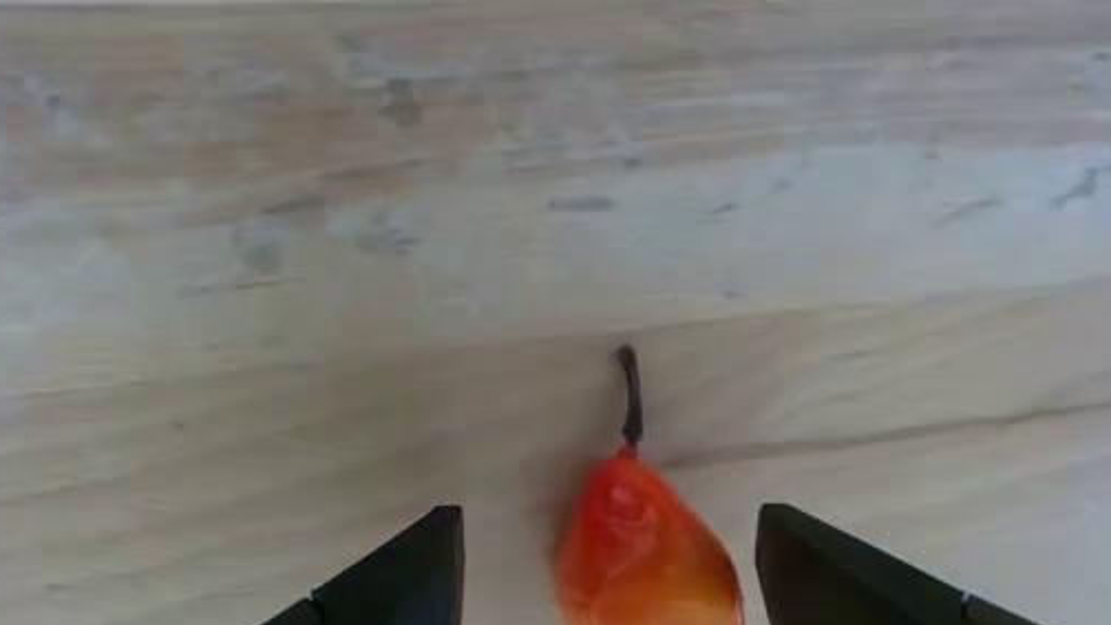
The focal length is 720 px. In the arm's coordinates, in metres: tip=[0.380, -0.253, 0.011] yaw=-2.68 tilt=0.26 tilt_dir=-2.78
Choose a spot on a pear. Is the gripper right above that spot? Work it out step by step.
Pear: at (646, 590)
Spot straight below the gripper: (583, 491)
Error right in the picture ≈ 0.005 m
Error up in the picture ≈ -0.010 m
Picture right, in the arm's axes = (cos(yaw), sin(yaw)) = (cos(-2.68), sin(-2.68)) = (-0.895, -0.445)
Picture up, in the arm's axes = (-sin(yaw), cos(yaw)) = (0.445, -0.895)
Move = error right × picture right + error up × picture up = 0.005 × (-0.895, -0.445) + (-0.010) × (0.445, -0.895) = (-0.009, 0.007) m
New position = tip + move = (0.380, -0.253) + (-0.009, 0.007) = (0.371, -0.246) m
Length of the move = √((-0.009)² + 0.007²) = 0.011 m
Lined up (within 0.02 m)? 0.011 < 0.02, so yes
